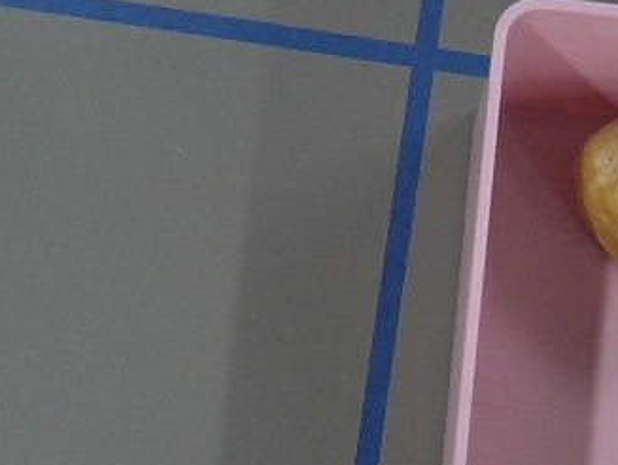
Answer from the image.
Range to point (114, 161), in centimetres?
39.1

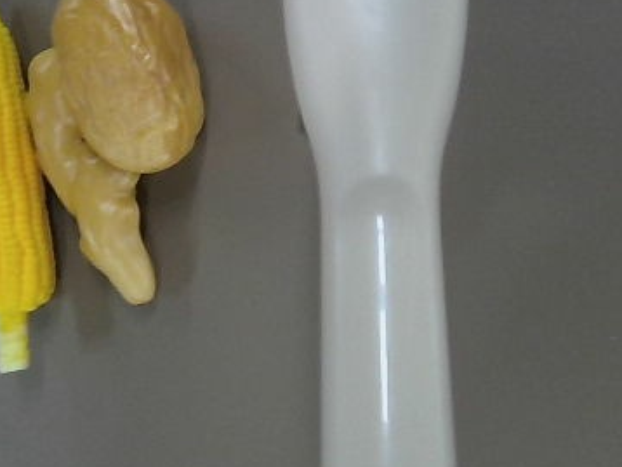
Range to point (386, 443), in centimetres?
12.8

